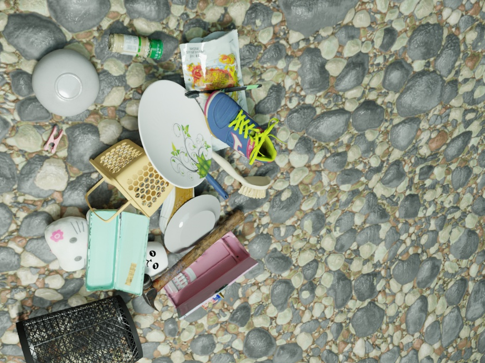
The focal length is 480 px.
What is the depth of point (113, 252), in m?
1.032
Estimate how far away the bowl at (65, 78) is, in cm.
96.7
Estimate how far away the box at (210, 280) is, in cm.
119.8
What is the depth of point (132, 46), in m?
0.971
